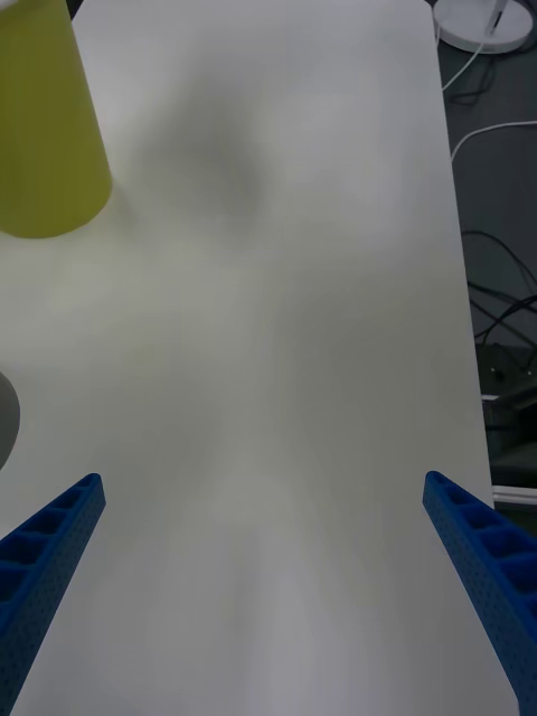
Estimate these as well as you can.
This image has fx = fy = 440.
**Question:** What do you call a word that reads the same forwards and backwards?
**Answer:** a palindrome

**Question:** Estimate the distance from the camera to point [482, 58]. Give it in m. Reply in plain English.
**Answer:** Roughly 2.158 m from the viewpoint.

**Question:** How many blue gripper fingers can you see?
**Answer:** two

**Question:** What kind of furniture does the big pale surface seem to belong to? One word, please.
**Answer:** table

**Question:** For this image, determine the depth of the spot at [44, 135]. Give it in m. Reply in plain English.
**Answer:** It's roughly 0.405 m from the lens.

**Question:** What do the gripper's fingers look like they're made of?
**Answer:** They look like they're made of flexible plastic or rubber.

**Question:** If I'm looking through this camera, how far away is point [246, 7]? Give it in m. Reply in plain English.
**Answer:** Estimated at 0.736 m.

